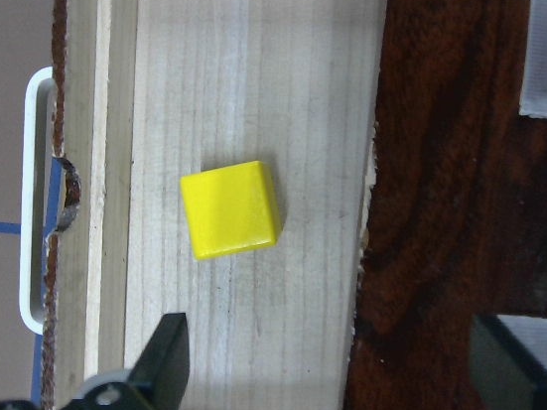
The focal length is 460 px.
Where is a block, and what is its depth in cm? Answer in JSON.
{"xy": [231, 210], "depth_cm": 26.9}
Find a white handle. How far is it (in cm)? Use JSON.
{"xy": [35, 123], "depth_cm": 28.4}
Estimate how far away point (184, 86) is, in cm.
31.6
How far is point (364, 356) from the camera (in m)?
0.23
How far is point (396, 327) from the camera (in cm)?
22.6
